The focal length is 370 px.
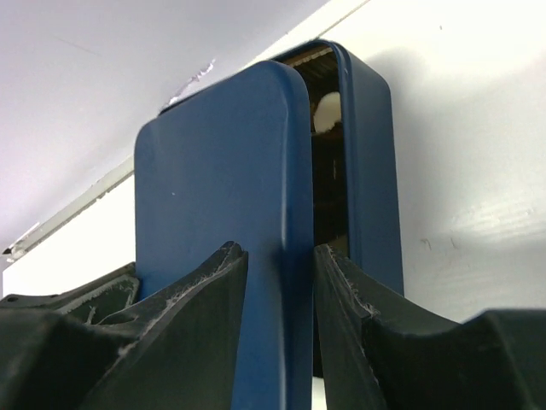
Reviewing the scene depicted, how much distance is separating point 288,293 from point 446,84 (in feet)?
0.518

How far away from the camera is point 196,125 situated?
0.201 metres

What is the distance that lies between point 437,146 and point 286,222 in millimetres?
121

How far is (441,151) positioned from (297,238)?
119mm

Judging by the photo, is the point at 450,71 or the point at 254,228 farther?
the point at 450,71

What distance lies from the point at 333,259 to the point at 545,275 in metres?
0.126

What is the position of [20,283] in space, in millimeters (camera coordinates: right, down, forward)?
(-460, 143, 686)

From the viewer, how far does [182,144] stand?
21.4cm

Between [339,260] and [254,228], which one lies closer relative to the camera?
[339,260]

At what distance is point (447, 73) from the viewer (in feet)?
0.698

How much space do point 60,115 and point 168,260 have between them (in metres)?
0.262

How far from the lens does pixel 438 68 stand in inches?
8.52

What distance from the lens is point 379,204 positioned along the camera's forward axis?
20.3cm

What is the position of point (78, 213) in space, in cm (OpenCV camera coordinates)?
(-28.7, 1.2, 55.4)

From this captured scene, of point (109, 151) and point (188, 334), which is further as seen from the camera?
point (109, 151)

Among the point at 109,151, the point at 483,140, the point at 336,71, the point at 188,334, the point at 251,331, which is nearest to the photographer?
the point at 188,334

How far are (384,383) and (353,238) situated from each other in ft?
0.421

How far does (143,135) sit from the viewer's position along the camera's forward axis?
25.8cm

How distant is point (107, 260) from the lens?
472 mm

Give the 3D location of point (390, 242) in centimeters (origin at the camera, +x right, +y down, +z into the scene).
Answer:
(6.7, 2.1, 20.9)

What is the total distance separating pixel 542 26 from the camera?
0.182 m

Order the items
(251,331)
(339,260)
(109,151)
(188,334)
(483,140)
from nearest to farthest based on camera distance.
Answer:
1. (188,334)
2. (339,260)
3. (251,331)
4. (483,140)
5. (109,151)

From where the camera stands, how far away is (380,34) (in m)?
0.244
